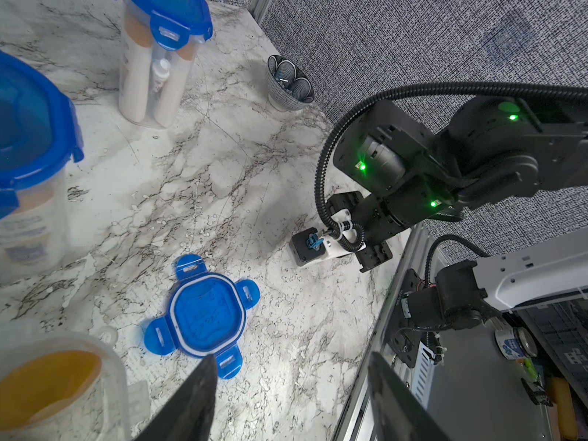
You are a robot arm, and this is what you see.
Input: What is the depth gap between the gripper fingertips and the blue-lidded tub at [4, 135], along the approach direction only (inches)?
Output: 2.4
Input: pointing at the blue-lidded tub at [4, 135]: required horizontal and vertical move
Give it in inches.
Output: left: 5.3, up: 2.8
